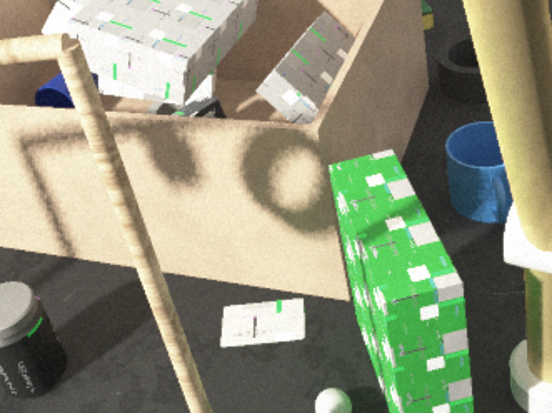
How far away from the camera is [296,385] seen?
0.82m

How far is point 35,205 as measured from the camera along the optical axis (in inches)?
38.23

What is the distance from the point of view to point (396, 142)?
3.308ft

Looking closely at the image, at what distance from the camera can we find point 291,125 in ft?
2.48

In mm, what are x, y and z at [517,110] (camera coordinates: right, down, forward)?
(139, -56, 481)

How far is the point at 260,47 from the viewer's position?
1196 millimetres

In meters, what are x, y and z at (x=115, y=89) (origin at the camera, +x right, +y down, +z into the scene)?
(-0.226, -0.166, 1.154)

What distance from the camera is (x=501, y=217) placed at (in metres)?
0.88

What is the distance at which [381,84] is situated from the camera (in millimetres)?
925

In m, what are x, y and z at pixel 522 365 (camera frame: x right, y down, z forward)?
(0.211, 0.134, 0.748)

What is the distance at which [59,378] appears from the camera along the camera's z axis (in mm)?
866

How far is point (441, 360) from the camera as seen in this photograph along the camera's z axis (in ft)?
2.15
